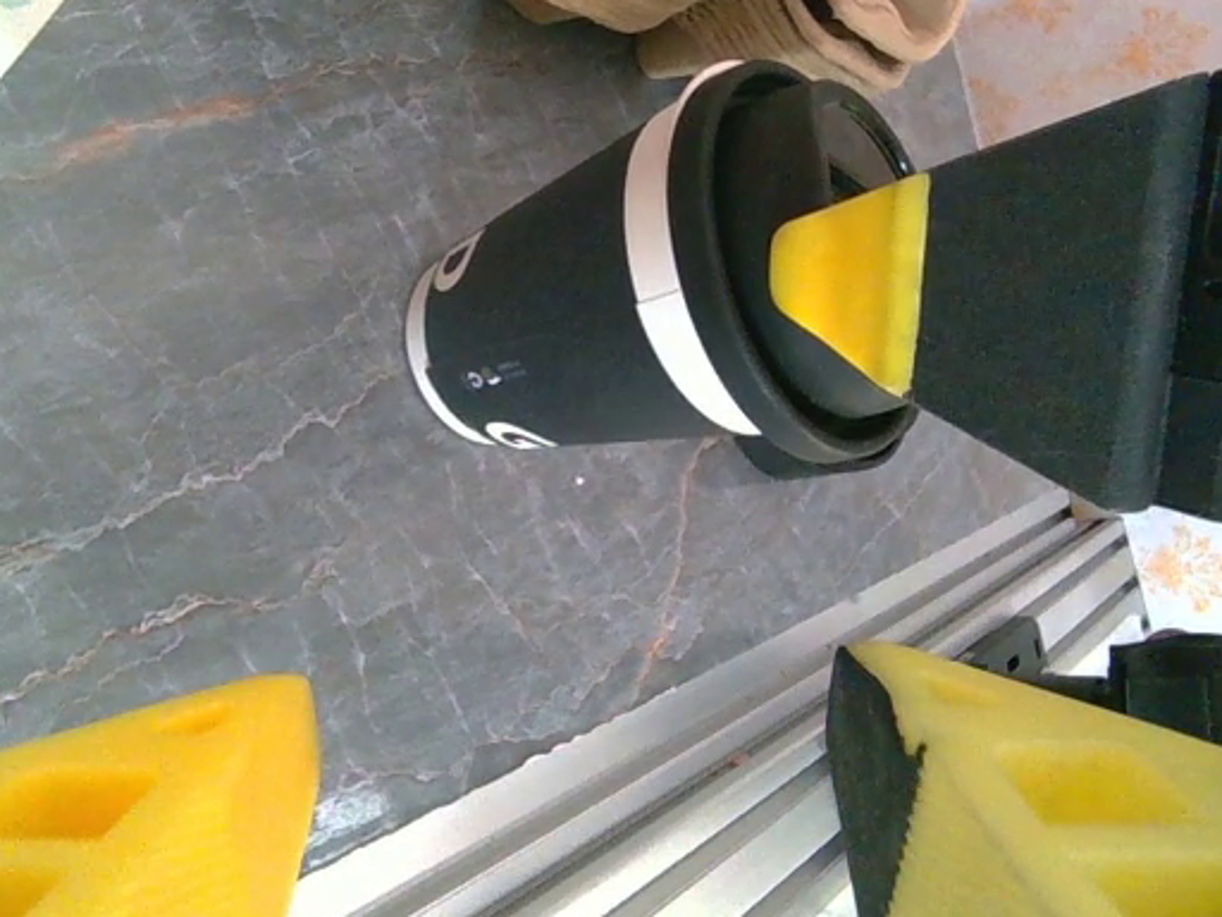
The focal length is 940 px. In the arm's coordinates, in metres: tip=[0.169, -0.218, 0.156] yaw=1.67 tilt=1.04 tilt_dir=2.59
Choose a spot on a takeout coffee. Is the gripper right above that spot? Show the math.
Takeout coffee: pixel (571, 309)
Where the gripper would land: (66, 669)
Gap right in the image ≈ 0.069 m
Gap up in the image ≈ 0.076 m
Image right, in the arm's axes = (cos(yaw), sin(yaw)) = (cos(1.67), sin(1.67)) = (-0.099, 0.995)
Image up, in the arm's axes = (-sin(yaw), cos(yaw)) = (-0.995, -0.099)
Move = gap right × image right + gap up × image up = 0.069 × (-0.099, 0.995) + 0.076 × (-0.995, -0.099) = (-0.082, 0.061) m
Goal = tip + move = (0.169, -0.218) + (-0.082, 0.061) = (0.087, -0.157) m
Distance to move = √((-0.082)² + 0.061²) = 0.102 m
Lined up (within 0.02 m)? 0.102 ≥ 0.02, so no
